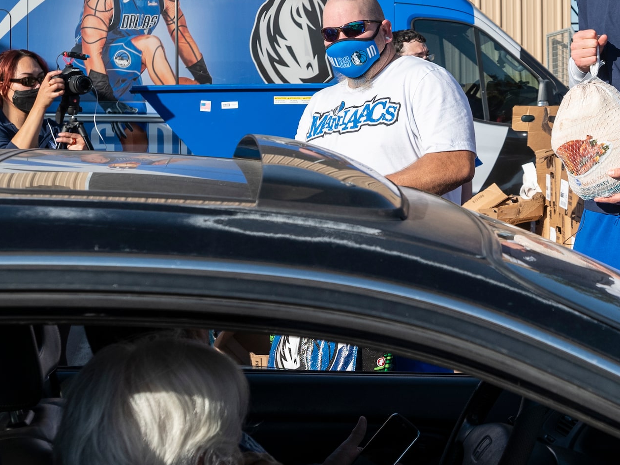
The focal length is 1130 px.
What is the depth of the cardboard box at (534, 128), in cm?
580.9
